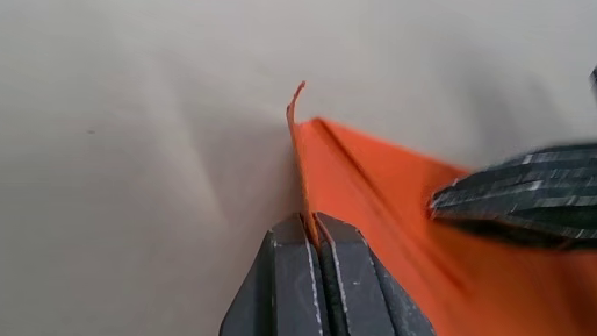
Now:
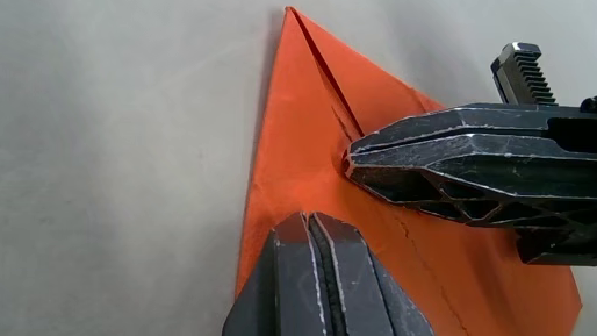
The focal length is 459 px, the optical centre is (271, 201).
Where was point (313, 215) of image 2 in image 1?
on the gripper
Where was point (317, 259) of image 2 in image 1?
on the gripper
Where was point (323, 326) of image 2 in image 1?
on the gripper
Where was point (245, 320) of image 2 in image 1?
on the gripper
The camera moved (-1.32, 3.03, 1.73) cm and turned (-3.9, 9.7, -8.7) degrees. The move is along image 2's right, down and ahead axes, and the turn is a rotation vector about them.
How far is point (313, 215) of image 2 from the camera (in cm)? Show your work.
Same point in image 1: it moves with the camera, so can't triangulate
Depth: about 9.6 cm
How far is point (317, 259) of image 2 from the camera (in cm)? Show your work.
Same point in image 1: it moves with the camera, so can't triangulate
Depth: about 7.7 cm
